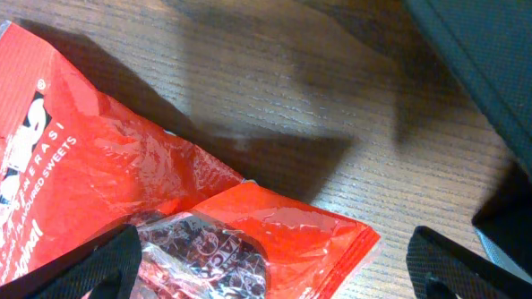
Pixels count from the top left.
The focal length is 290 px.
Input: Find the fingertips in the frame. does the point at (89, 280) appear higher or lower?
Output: Lower.
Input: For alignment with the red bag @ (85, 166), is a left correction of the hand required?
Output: yes
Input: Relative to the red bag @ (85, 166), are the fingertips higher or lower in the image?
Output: Lower.
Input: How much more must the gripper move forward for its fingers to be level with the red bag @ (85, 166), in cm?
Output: 1.5cm.
